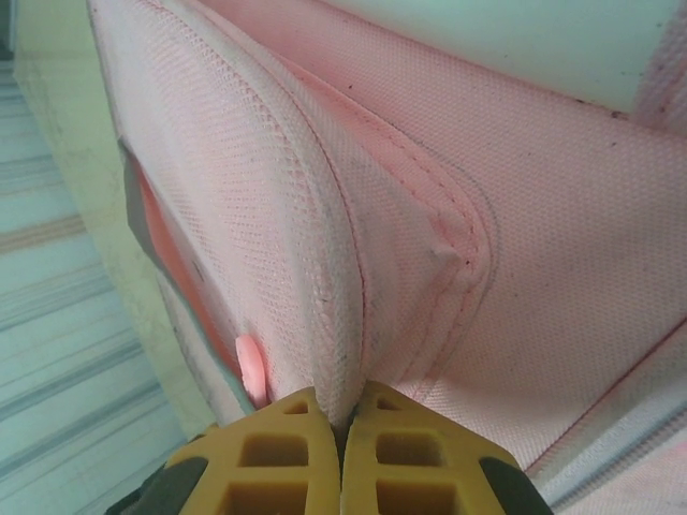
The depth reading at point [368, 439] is 69 mm.
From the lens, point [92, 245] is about 635 mm away.
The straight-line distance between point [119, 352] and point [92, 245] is 169 mm.
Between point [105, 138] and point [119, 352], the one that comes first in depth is point [105, 138].
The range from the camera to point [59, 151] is 572 mm.
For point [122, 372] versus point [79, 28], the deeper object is point [122, 372].
